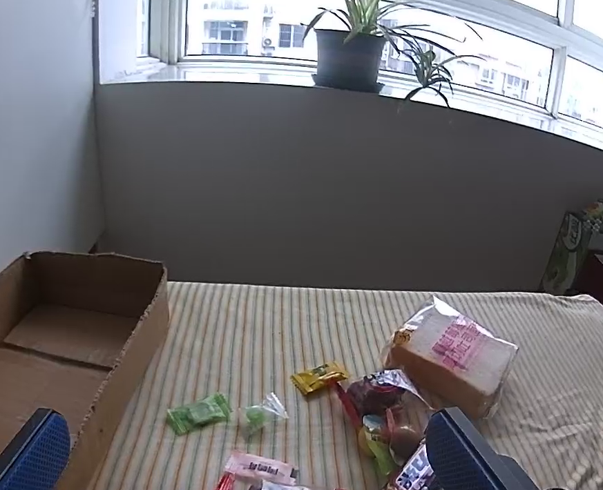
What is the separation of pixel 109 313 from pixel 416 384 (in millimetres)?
301

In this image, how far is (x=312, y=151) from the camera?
0.818 m

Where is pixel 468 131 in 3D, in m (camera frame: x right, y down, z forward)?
(0.355, -0.243, 0.828)

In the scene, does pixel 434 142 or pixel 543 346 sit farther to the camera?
pixel 434 142

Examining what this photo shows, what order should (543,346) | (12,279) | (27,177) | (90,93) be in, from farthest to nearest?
(90,93) > (27,177) > (543,346) > (12,279)

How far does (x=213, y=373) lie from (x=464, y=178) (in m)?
0.730

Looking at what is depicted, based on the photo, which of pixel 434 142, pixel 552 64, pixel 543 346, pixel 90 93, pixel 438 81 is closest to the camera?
pixel 543 346

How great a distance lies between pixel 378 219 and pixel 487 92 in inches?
42.34

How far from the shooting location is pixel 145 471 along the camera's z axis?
24.2cm

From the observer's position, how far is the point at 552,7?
55.56 inches

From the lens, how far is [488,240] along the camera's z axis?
0.943 meters

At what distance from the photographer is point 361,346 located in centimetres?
39.7

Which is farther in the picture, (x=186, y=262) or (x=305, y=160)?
(x=186, y=262)

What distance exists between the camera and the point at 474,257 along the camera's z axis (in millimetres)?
959

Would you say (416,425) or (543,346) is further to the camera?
(543,346)

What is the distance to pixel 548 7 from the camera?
1.410 m

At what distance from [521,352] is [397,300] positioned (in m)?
0.157

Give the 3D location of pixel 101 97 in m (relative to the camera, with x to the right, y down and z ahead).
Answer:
(-0.375, -0.294, 0.720)

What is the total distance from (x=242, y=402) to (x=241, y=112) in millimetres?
594

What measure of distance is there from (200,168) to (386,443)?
2.166 feet

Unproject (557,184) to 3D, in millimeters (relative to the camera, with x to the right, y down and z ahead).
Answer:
(629, -160, 897)

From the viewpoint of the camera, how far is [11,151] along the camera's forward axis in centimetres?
44.3

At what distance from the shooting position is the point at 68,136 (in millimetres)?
617
